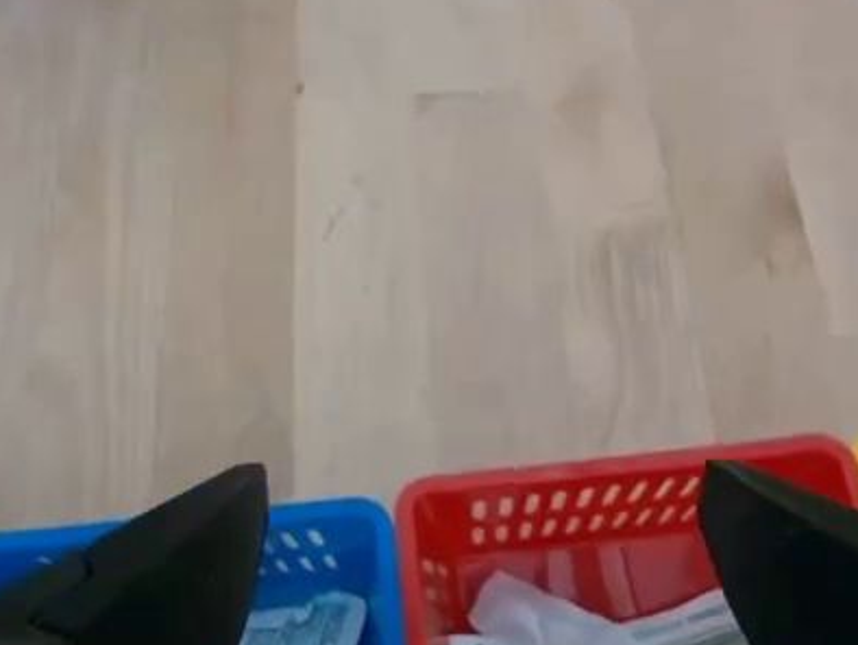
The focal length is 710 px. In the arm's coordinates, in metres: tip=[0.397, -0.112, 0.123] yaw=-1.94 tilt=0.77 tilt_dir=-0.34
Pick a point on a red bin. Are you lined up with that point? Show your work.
Red bin: pixel (628, 506)
Where the gripper would land if lowered vertically: (456, 579)
Gap right in the image ~ 0.047 m
Gap up in the image ~ 0.017 m
Image right, in the arm's axes = (cos(yaw), sin(yaw)) = (cos(-1.94), sin(-1.94)) = (-0.361, -0.933)
Image up, in the arm's axes = (-sin(yaw), cos(yaw)) = (0.933, -0.361)
Move = gap right * image right + gap up * image up = 0.047 * (-0.361, -0.933) + 0.017 * (0.933, -0.361) = (-0.001, -0.050) m
New position = tip + move = (0.397, -0.112) + (-0.001, -0.050) = (0.396, -0.162) m
Length of the move = sqrt((-0.001)**2 + (-0.050)**2) = 0.050 m
Lined up (within 0.02 m)? 0.050 >= 0.02, so no
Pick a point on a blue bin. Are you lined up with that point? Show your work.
Blue bin: pixel (334, 548)
Where the gripper would land if lowered vertically: (456, 579)
Gap right in the image ~ -0.034 m
Gap up in the image ~ 0.005 m
Image right, in the arm's axes = (cos(yaw), sin(yaw)) = (cos(-1.94), sin(-1.94)) = (-0.361, -0.933)
Image up, in the arm's axes = (-sin(yaw), cos(yaw)) = (0.933, -0.361)
Move = gap right * image right + gap up * image up = -0.034 * (-0.361, -0.933) + 0.005 * (0.933, -0.361) = (0.017, 0.030) m
New position = tip + move = (0.397, -0.112) + (0.017, 0.030) = (0.414, -0.082) m
Length of the move = sqrt(0.017**2 + 0.030**2) = 0.034 m
Lined up (within 0.02 m)? 0.034 >= 0.02, so no
